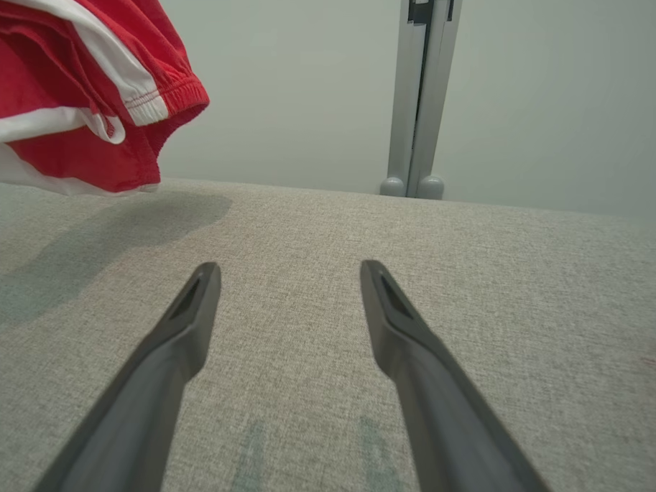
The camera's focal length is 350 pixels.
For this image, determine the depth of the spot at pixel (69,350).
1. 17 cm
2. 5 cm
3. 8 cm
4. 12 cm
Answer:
1
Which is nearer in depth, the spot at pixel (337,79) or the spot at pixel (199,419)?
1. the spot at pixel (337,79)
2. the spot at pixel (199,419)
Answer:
2
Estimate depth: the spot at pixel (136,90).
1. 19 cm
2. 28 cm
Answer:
1
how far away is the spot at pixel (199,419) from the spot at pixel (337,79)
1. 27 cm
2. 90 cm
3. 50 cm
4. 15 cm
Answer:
3
